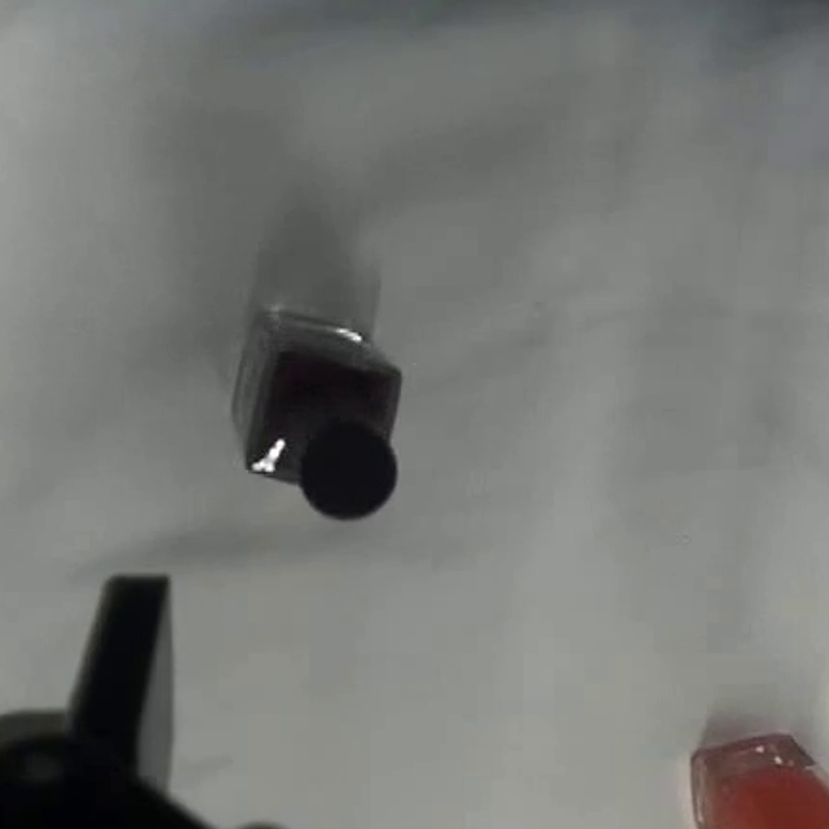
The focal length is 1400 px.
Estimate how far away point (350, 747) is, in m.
0.338
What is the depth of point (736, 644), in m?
0.340
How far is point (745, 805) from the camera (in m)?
0.327
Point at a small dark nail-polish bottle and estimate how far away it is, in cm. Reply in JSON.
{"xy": [318, 379], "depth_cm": 26.7}
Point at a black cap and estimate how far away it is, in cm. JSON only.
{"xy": [350, 465], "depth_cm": 24.1}
